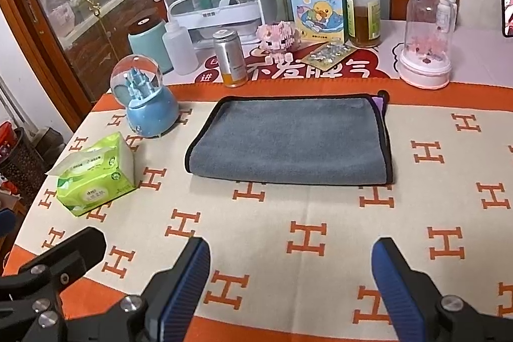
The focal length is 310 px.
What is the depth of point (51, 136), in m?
1.306
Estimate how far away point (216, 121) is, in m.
0.513
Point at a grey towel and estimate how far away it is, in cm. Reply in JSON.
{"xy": [310, 141], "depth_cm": 45.8}
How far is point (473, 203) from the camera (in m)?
0.359
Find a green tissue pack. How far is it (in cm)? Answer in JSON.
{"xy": [95, 175], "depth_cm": 40.7}
